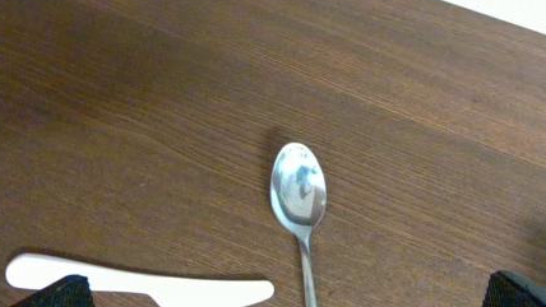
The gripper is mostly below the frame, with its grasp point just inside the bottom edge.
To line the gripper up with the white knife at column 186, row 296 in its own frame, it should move 7.0 cm to the left and 13.7 cm down.
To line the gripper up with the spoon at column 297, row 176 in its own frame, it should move 0.4 cm to the right and 7.5 cm down.
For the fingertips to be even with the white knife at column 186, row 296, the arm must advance 13.4 cm.
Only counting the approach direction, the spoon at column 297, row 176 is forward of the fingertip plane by 18.7 cm.
